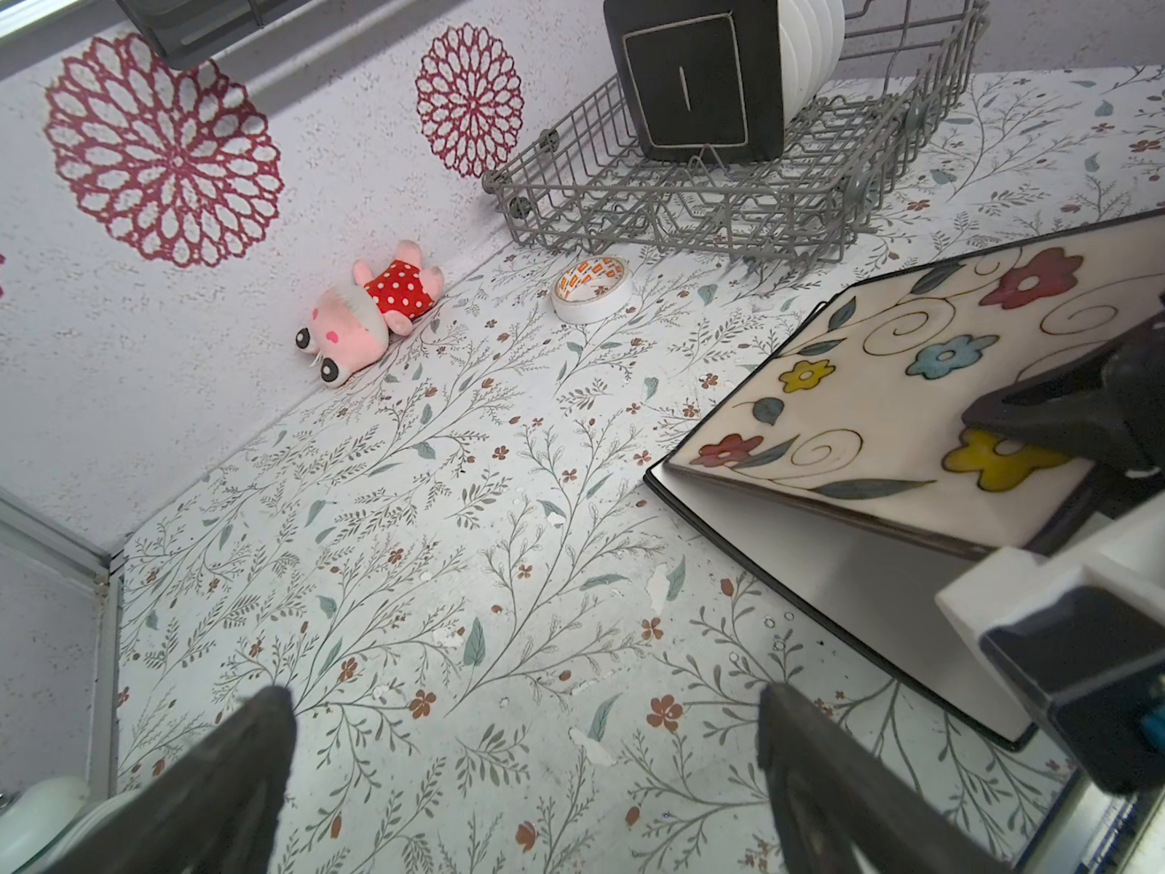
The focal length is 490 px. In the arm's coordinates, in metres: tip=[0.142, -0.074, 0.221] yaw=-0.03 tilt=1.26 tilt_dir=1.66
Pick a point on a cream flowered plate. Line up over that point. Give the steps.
Cream flowered plate: pixel (843, 432)
Spot straight below the gripper: (684, 849)
Offset right in the picture ≈ 0.128 m
Offset up in the picture ≈ 0.148 m
Picture right, in the arm's axes = (cos(yaw), sin(yaw)) = (cos(-0.03), sin(-0.03)) = (1.000, -0.030)
Picture up, in the arm's axes = (-sin(yaw), cos(yaw)) = (0.030, 1.000)
Move = offset right × picture right + offset up × picture up = 0.128 × (1.000, -0.030) + 0.148 × (0.030, 1.000) = (0.132, 0.144) m
New position = tip + move = (0.142, -0.074) + (0.132, 0.144) = (0.274, 0.070) m
Distance to move = √(0.132² + 0.144²) = 0.195 m
Lined up already (within 0.02 m)? 0.195 ≥ 0.02, so no
